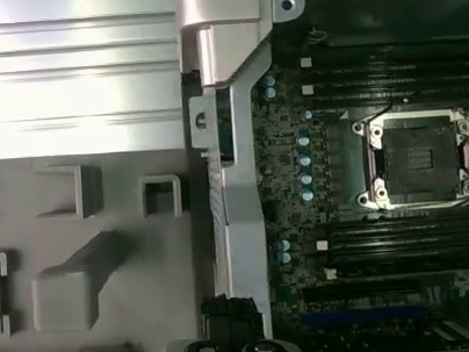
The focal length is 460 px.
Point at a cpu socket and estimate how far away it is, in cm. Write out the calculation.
Location: (416, 149)
Edge pixels: (411, 112), (417, 207)
Apparent size = √((417 - 411)² + (207 - 112)²) = 95 px
Physical size ≈ 7.4 cm
Distance = focal length × physical size / apparent size = 460 × 7.4 / 95 = 35.8 cm
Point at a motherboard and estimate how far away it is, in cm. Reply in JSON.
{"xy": [416, 176], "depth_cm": 35.4}
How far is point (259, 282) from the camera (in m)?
0.199
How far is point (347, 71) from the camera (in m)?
0.356
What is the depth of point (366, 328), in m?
0.327
